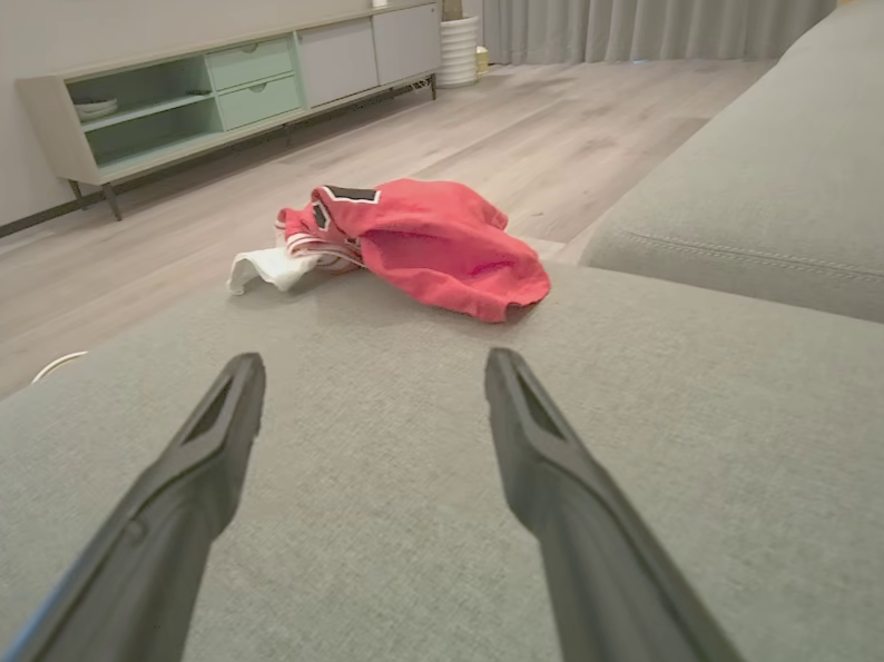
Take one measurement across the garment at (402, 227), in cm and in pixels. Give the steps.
True size ≈ 18.2 cm
Opposite edges: (312, 193), (549, 284)
Size in the image = √((549 − 312)² + (284 − 193)²) = 254 px
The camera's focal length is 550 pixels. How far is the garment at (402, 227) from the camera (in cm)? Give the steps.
Distance from the camera = focal length × true size / size in the image = 550 × 18.2 / 254 = 39.4 cm
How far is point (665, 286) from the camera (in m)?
0.388
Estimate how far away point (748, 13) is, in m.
2.841
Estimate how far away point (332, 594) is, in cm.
21.2
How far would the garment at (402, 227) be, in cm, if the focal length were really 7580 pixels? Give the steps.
Distance from the camera = focal length × true size / size in the image = 7580 × 18.2 / 254 = 543.1 cm
